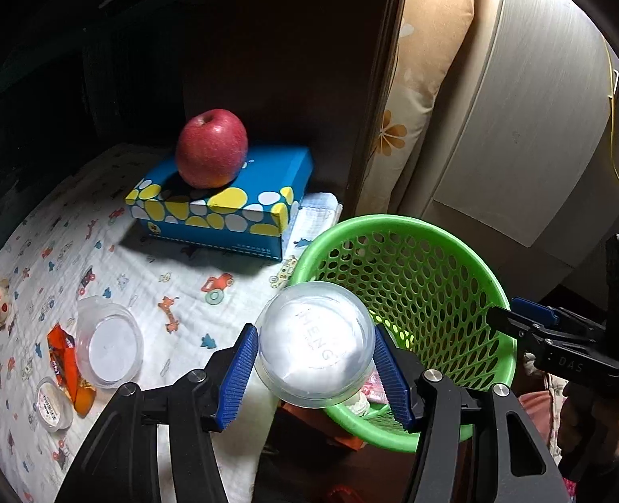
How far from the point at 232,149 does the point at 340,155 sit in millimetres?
166

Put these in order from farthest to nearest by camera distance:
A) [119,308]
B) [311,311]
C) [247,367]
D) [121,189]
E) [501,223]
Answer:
1. [501,223]
2. [121,189]
3. [119,308]
4. [311,311]
5. [247,367]

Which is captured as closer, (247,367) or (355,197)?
(247,367)

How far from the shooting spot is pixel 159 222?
0.287 meters

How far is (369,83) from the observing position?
24.9 cm

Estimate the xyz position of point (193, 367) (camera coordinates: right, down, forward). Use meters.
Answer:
(-0.119, 0.116, 0.212)

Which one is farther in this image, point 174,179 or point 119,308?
point 174,179

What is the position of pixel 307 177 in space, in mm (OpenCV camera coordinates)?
(-3, -99, 318)

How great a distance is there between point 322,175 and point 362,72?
17.1 cm

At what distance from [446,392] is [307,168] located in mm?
309

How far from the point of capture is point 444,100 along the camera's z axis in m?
0.523

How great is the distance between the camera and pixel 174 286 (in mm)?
273

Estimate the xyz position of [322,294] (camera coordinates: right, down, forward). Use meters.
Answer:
(0.008, 0.025, 0.143)

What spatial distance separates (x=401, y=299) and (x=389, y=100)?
469 millimetres

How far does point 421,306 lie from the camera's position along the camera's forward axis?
0.370m

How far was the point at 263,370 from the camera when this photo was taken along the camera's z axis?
0.385ft

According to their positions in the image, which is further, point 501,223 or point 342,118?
point 501,223

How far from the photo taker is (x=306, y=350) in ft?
0.403

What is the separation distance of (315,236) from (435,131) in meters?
0.550

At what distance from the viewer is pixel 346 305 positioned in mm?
140

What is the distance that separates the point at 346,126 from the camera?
301 mm

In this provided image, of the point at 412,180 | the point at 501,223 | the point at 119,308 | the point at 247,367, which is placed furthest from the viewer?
the point at 412,180

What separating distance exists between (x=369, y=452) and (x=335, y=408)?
27.42 inches
